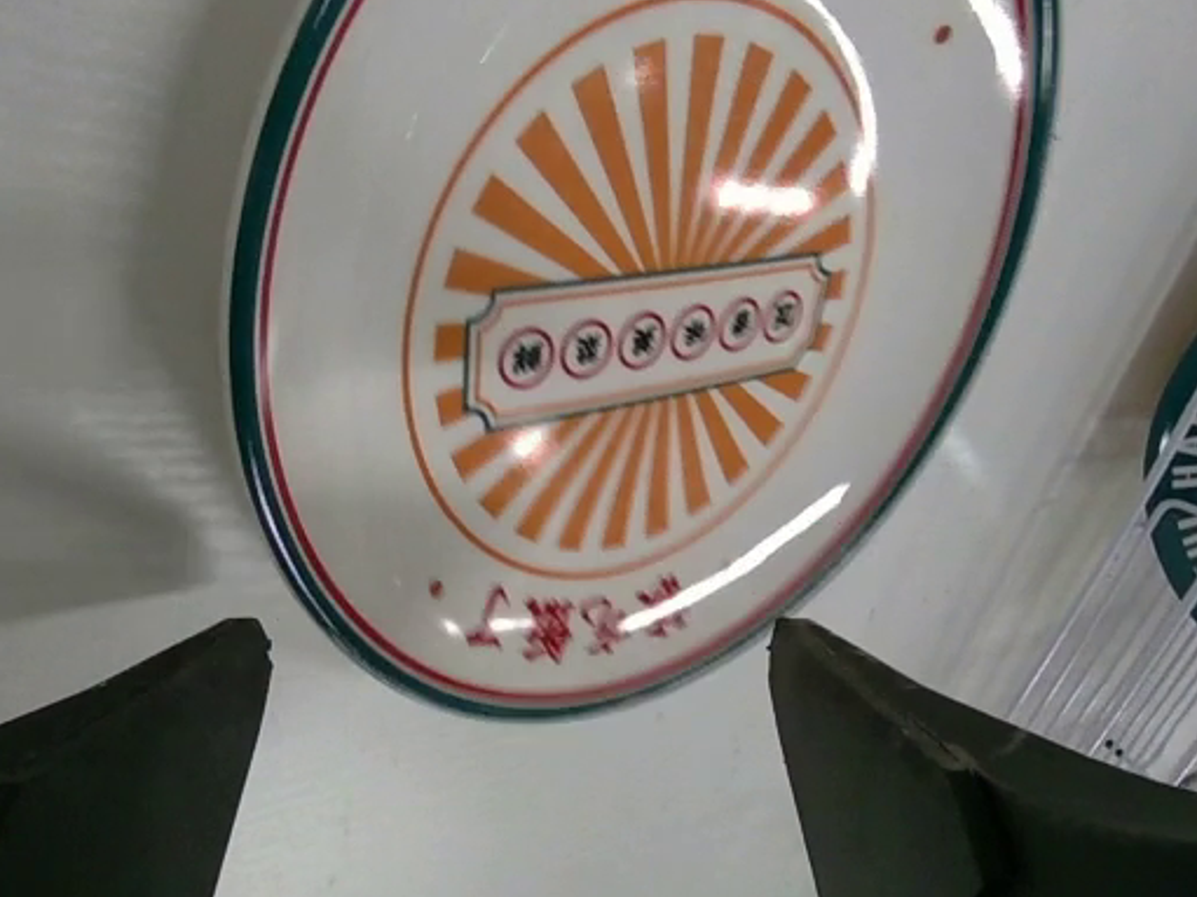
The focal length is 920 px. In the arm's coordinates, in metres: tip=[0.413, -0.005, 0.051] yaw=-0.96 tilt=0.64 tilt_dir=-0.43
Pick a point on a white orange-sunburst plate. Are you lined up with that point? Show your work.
White orange-sunburst plate: pixel (626, 256)
Where the gripper would land if lowered straight down: (433, 555)
Gap right in the picture ≈ 0.042 m
Gap up in the picture ≈ 0.049 m
Picture right, in the arm's axes = (cos(yaw), sin(yaw)) = (cos(-0.96), sin(-0.96)) = (0.574, -0.819)
Picture up, in the arm's axes = (-sin(yaw), cos(yaw)) = (0.819, 0.574)
Move = gap right × picture right + gap up × picture up = 0.042 × (0.574, -0.819) + 0.049 × (0.819, 0.574) = (0.064, -0.006) m
New position = tip + move = (0.413, -0.005) + (0.064, -0.006) = (0.477, -0.011) m
Distance to move = √(0.064² + (-0.006)²) = 0.064 m
Lined up (within 0.02 m)? 0.064 ≥ 0.02, so no
